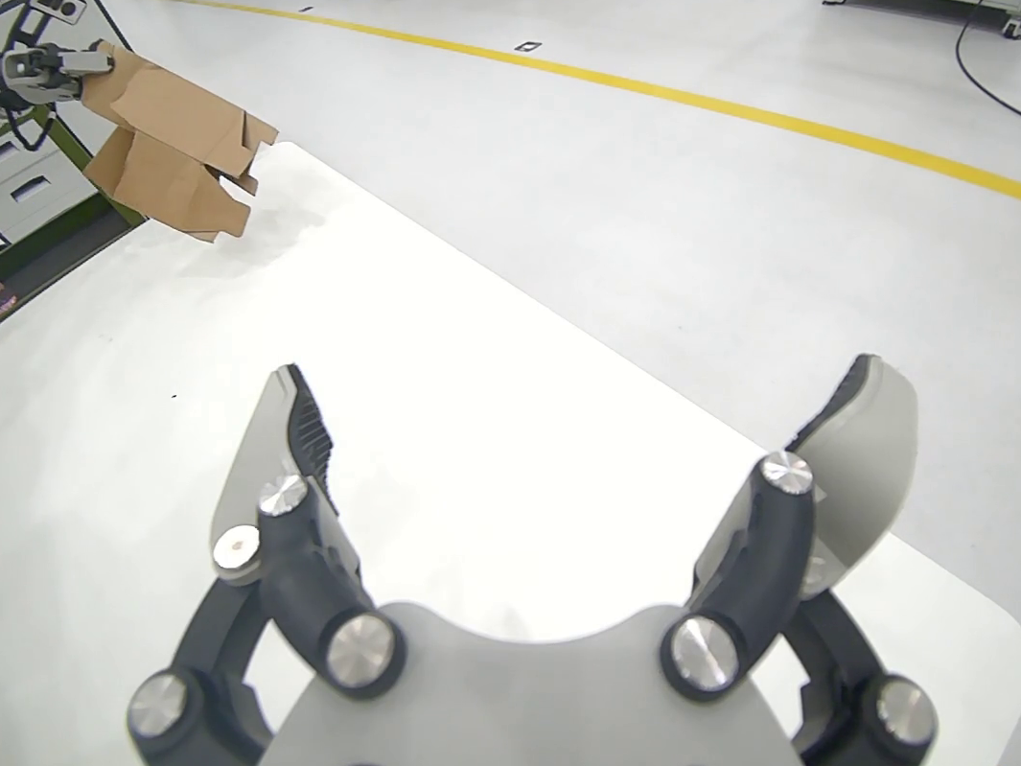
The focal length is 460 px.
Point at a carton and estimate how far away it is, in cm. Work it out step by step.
Location: (171, 150)
Edge pixels: (84, 106), (255, 192)
Size in pixels = √((255 - 84)² + (192 - 106)²) = 191 px
Real size ≈ 20.0 cm
Depth = focal length · real size / size in pixels = 460 · 20.0 / 191 = 48.2 cm
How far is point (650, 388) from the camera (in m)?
0.358
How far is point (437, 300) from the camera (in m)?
0.454
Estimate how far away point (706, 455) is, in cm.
31.9
